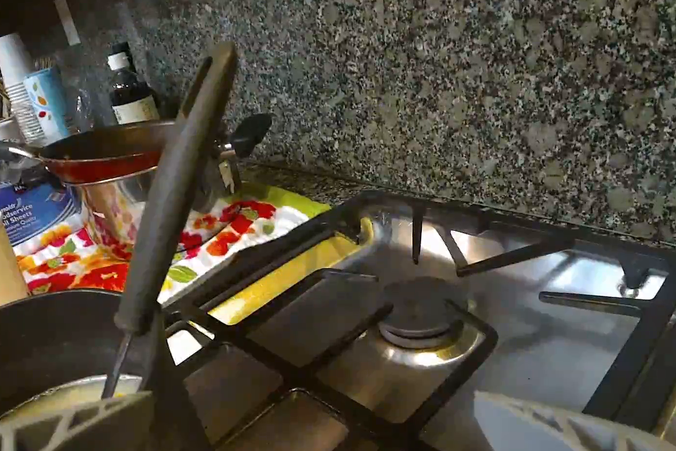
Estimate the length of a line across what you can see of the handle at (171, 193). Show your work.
True size ≈ 12.3 cm
Edge pixels: (123, 331), (226, 41)
Size in pixels = √((226 - 123)² + (331 - 41)²) = 308 px
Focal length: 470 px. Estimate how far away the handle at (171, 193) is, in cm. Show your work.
Distance = focal length · true size / size in pixels = 470 · 12.3 / 308 = 18.8 cm
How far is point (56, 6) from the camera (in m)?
1.024
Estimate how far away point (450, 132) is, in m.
0.469
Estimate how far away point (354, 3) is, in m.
0.472
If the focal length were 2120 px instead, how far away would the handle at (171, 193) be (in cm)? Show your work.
Distance = focal length · true size / size in pixels = 2120 · 12.3 / 308 = 84.7 cm
